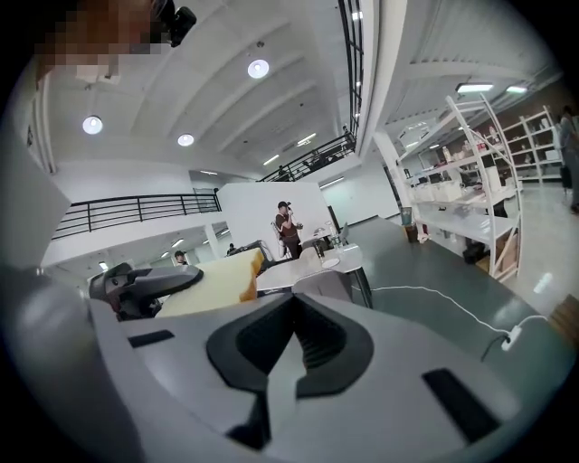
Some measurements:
How far does point 361,119 sit from point 243,237 in m? 4.88
Report the depth difference of point 310,145 with respect to point 406,272. [m] 4.11
Find the depth of point 361,119. [m] 2.35
I want to know how far point 243,237 is from the camera. [m] 4.73
Under 3 meters from the camera, point 268,194? no
